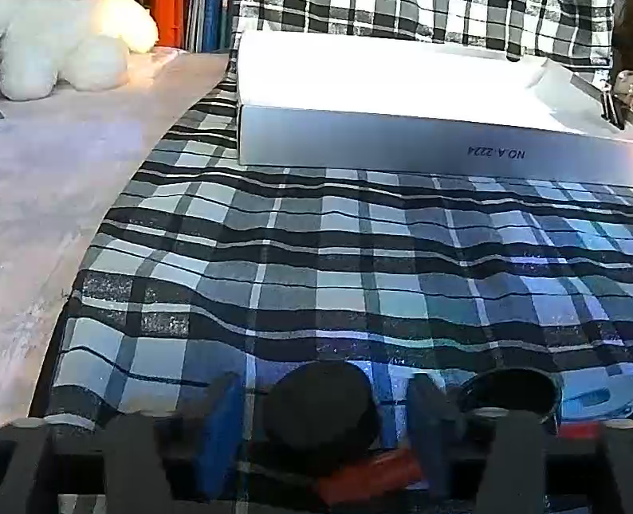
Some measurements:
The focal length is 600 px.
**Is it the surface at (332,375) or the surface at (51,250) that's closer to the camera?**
surface at (332,375)

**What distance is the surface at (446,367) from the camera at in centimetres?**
20.2

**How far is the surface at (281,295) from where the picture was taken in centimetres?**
23.0

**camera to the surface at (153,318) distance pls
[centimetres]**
20.4

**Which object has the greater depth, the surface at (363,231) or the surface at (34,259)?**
surface at (363,231)

